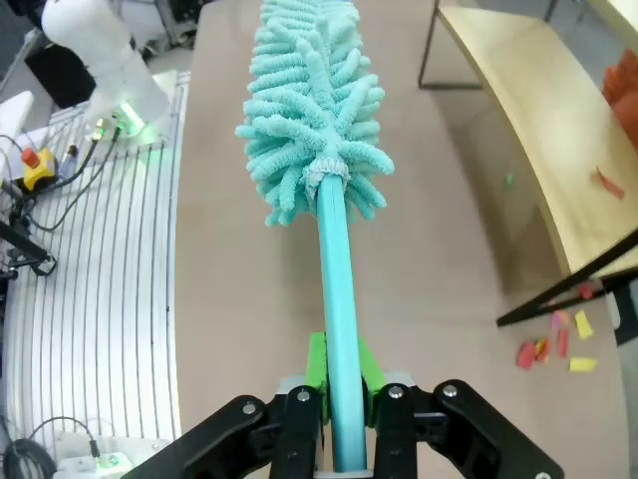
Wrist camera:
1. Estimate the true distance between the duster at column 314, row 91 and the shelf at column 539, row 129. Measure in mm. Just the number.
242
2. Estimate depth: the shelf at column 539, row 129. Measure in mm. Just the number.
280
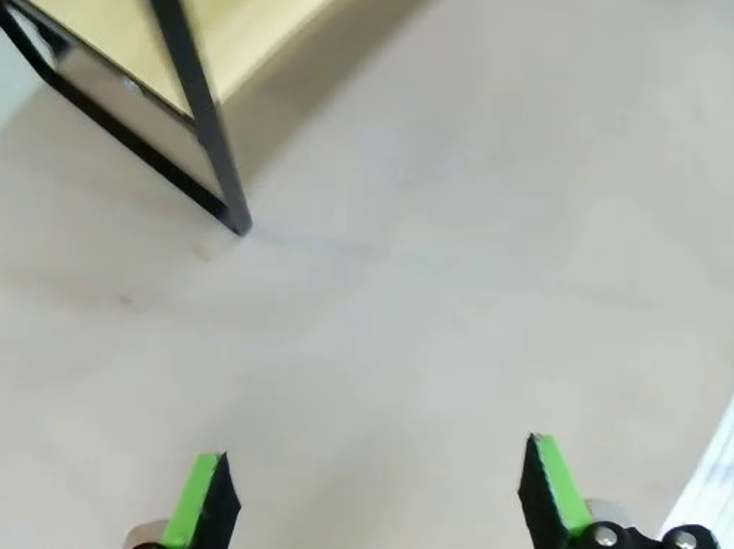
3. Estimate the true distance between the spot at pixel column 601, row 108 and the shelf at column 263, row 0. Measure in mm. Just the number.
310
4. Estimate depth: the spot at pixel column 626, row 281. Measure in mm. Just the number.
371
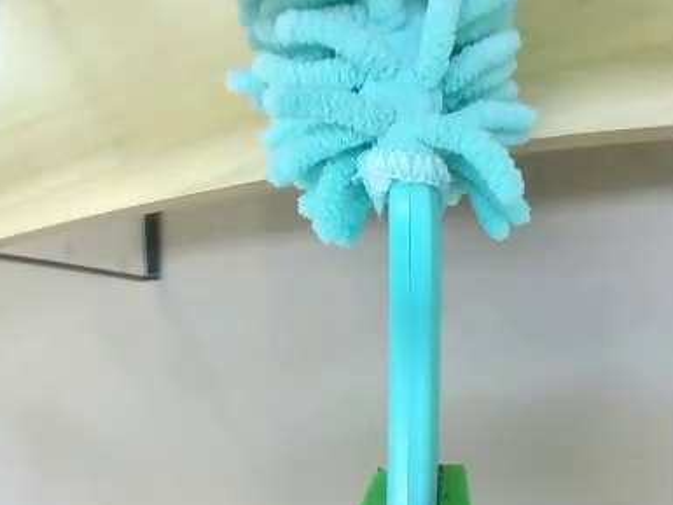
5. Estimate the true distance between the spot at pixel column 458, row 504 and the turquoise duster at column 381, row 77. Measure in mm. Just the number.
90
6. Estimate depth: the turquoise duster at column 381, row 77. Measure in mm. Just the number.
134
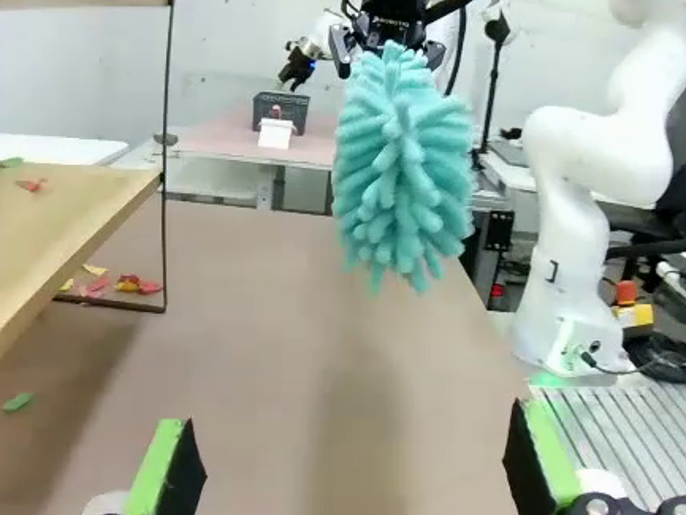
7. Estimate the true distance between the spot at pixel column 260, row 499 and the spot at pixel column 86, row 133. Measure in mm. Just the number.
3032
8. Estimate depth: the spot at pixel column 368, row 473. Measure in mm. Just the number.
419
